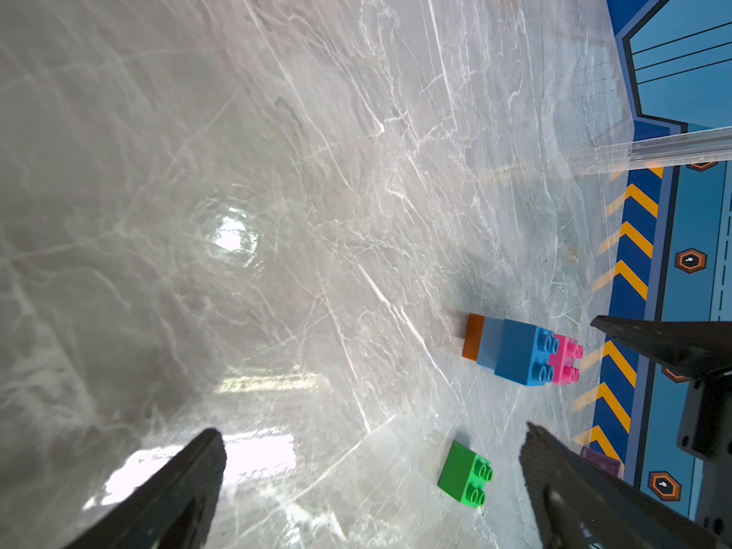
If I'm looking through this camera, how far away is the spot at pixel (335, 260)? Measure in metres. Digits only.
0.146
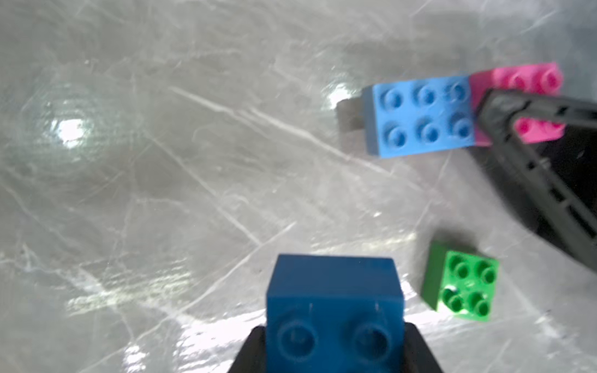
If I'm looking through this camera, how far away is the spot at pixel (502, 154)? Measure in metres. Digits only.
0.144
